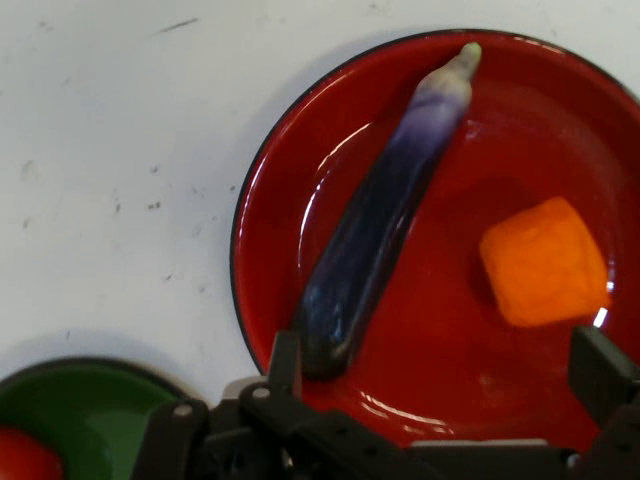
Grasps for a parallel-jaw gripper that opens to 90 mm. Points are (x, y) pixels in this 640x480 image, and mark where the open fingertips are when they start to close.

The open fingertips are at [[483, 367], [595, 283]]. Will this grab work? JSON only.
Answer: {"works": false, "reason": "finger_hits_object"}

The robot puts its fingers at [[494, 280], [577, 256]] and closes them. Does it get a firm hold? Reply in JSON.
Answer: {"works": false, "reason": "too_narrow"}

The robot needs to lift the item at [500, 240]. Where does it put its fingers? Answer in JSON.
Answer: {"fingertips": [[466, 292], [607, 244]]}

